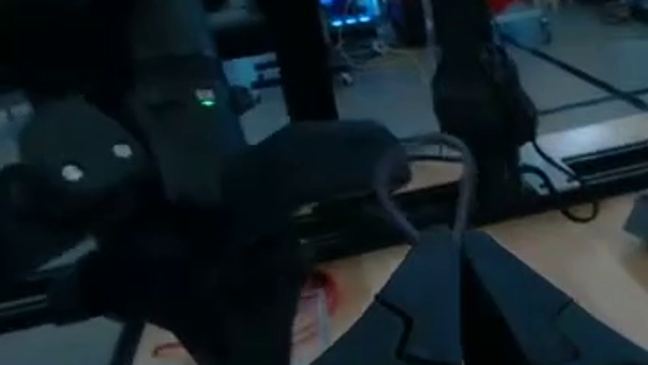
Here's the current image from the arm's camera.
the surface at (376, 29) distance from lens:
443.4 centimetres
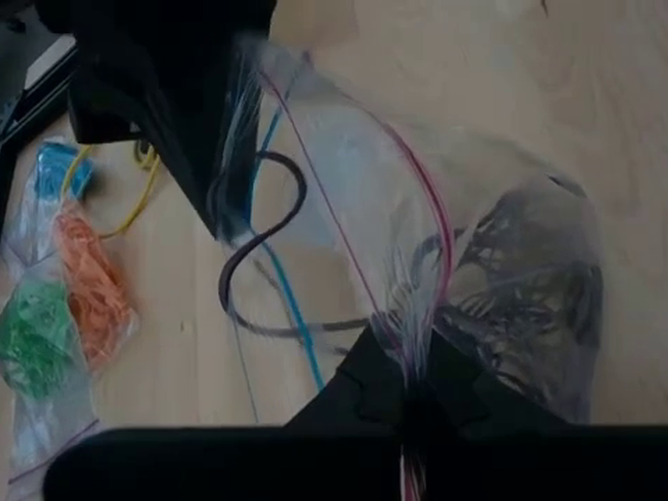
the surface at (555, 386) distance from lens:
16.8 centimetres
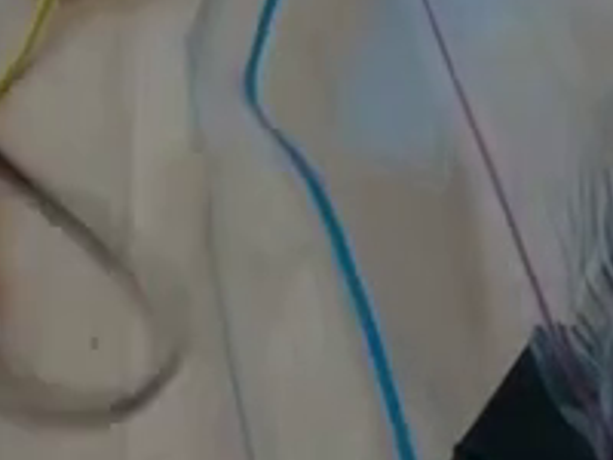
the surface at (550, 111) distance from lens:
25.5 centimetres
